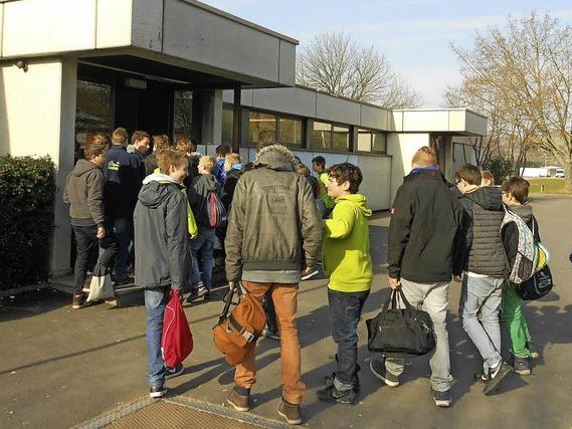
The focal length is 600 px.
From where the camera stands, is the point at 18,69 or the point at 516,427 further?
the point at 18,69

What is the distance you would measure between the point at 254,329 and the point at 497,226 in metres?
2.22

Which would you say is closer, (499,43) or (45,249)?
(45,249)

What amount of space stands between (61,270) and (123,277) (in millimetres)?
907

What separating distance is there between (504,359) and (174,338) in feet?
10.6

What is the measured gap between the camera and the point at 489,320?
5.11m

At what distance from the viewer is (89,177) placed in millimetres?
6626

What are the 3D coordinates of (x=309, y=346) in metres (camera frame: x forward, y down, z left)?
(5.89, 1.28, -0.23)

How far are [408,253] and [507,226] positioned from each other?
1.09 meters

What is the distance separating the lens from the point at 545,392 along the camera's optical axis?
4906mm

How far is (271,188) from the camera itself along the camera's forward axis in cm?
412

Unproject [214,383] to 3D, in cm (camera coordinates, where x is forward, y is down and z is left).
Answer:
(482, 135, 57)

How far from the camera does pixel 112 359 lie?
5294 mm

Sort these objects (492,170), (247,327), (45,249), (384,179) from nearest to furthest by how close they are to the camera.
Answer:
(247,327) → (45,249) → (384,179) → (492,170)

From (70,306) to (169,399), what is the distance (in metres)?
2.92

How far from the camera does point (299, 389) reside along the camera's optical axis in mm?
4148

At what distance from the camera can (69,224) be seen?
25.4 feet

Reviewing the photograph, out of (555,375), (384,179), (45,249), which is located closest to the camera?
(555,375)

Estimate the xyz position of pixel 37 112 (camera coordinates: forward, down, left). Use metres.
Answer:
(7.76, -1.31, 3.18)

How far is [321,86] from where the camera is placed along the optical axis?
44.5 meters

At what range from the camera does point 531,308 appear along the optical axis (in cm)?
771

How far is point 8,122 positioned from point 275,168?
528cm
